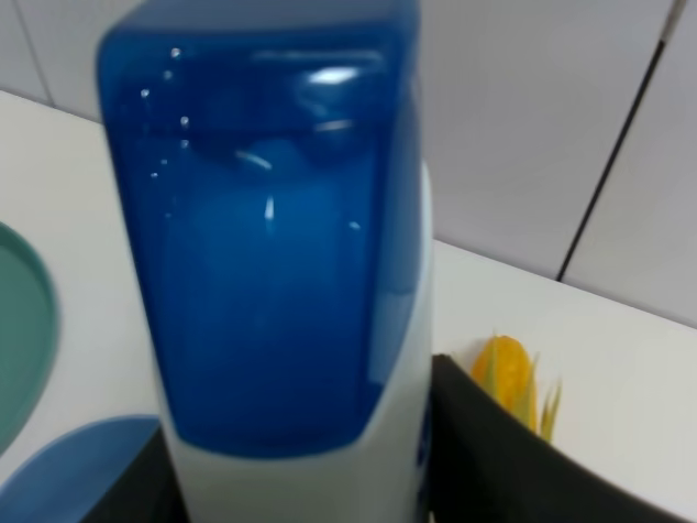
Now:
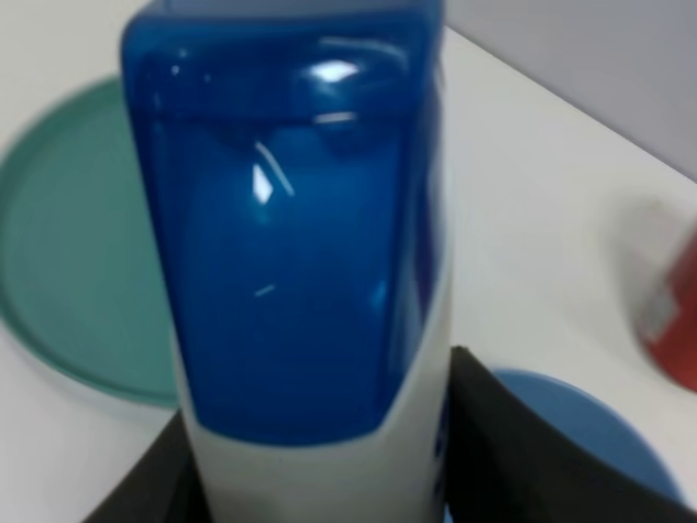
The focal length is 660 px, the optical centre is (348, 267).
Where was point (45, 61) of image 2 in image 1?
out of view
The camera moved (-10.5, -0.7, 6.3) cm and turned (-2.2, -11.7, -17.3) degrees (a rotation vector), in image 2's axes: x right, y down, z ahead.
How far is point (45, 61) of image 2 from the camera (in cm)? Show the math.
Same point in image 1: out of view, so can't triangulate
Estimated depth: about 41.6 cm
